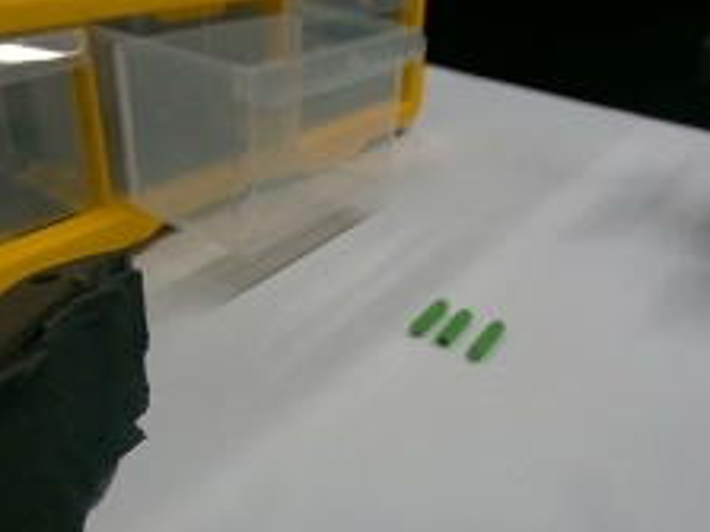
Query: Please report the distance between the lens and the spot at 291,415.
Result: 25.0 cm
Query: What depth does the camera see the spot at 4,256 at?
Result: 28.9 cm
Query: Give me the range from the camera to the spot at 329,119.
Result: 30.4 cm
